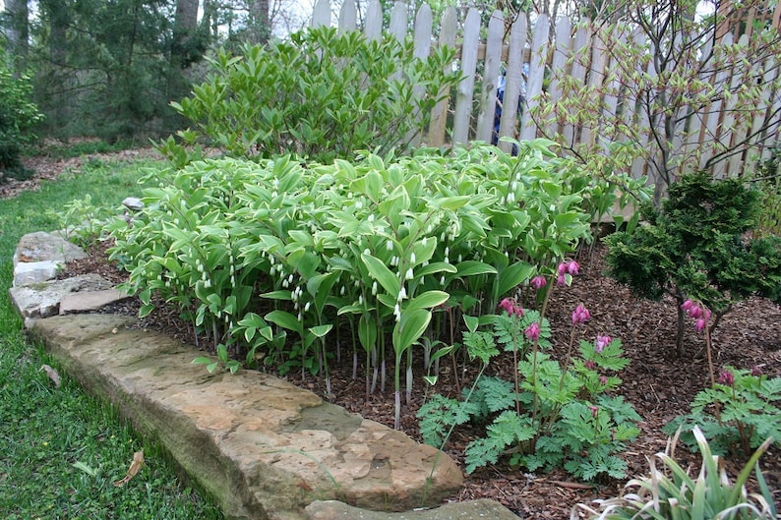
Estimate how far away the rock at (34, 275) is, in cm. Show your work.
Edge pixels: (13, 272), (60, 269)
Real span ≈ 34.7 cm
Apparent span = sqrt((60 - 13)^2 + (272 - 269)^2) = 47 px
Focal length ≈ 600 px
Distance = focal length * real span / apparent span = 600 * 34.7 / 47 = 443.0 cm
